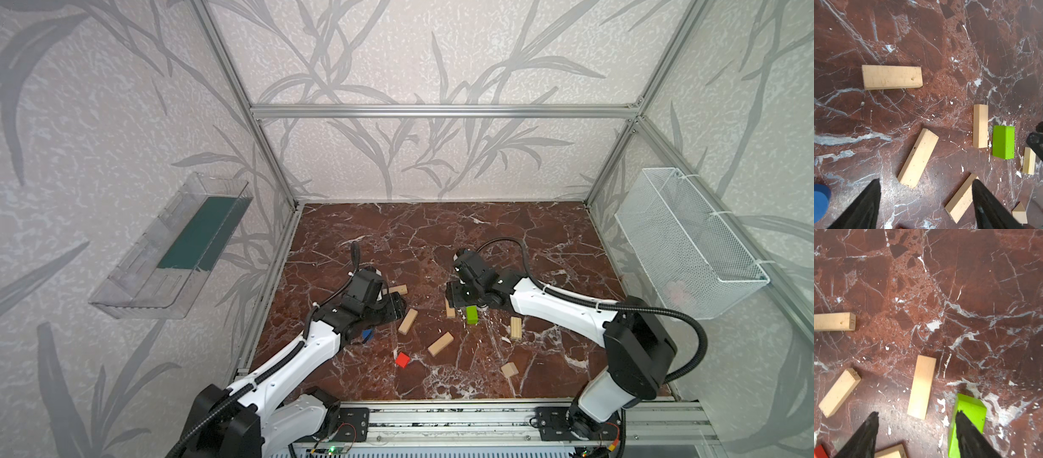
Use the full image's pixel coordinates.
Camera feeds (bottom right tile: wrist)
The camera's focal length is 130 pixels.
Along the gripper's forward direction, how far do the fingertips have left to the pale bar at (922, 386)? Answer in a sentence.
The approach-axis offset between the TCP and the pale bar at (922, 386) is 6.6 cm.
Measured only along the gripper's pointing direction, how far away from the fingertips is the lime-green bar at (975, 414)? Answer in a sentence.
The axial distance from the jaws to the lime-green bar at (975, 414) is 3.0 cm.
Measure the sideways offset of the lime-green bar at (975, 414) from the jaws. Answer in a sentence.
The left-right offset of the lime-green bar at (975, 414) with respect to the end effector is 6.7 cm to the right.
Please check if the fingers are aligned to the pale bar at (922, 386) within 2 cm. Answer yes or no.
No
